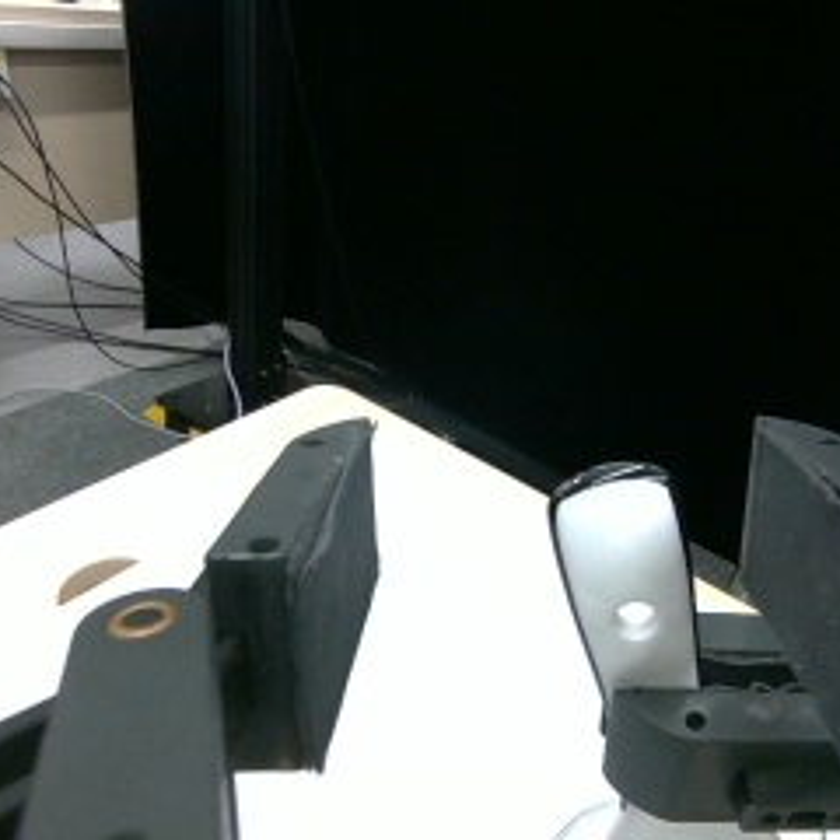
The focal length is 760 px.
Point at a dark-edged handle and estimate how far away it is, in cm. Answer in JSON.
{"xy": [621, 586], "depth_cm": 10.6}
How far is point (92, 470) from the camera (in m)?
1.441
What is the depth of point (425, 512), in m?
0.473
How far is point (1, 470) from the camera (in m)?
1.404
